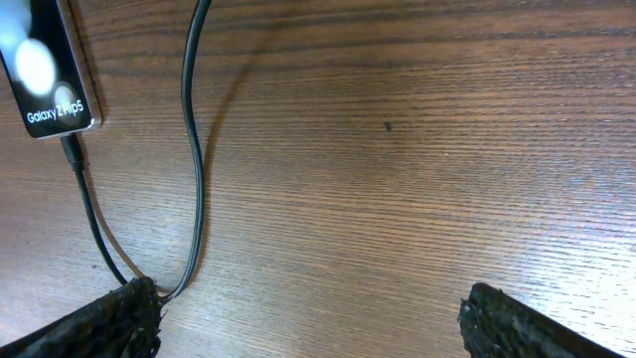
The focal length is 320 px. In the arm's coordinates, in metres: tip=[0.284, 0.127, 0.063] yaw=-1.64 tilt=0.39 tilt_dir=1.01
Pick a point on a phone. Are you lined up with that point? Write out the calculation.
Phone: pixel (41, 49)
Where the gripper would land: (366, 214)
Offset right in the picture ≈ -0.209 m
Offset up in the picture ≈ 0.086 m
Picture right, in the arm's axes = (cos(yaw), sin(yaw)) = (cos(-1.64), sin(-1.64)) = (-0.069, -0.998)
Picture up, in the arm's axes = (-sin(yaw), cos(yaw)) = (0.998, -0.069)
Move = offset right · picture right + offset up · picture up = -0.209 · (-0.069, -0.998) + 0.086 · (0.998, -0.069) = (0.100, 0.203) m
New position = tip + move = (0.284, 0.127) + (0.100, 0.203) = (0.384, 0.330) m
Distance to move = √(0.100² + 0.203²) = 0.226 m
Lined up (within 0.02 m)? 0.226 ≥ 0.02, so no
